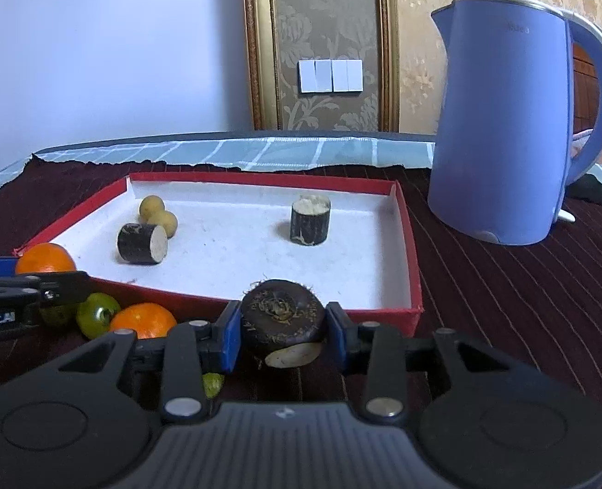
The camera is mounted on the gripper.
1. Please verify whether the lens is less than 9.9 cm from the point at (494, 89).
nope
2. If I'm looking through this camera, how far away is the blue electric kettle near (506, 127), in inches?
roughly 9.7 in
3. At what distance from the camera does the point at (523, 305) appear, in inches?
roughly 8.4 in
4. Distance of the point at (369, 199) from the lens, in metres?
roughly 0.341 m
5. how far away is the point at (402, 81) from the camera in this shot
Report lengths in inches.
roughly 36.0 in
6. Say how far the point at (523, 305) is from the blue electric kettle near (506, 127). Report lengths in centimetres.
roughly 15.0 cm
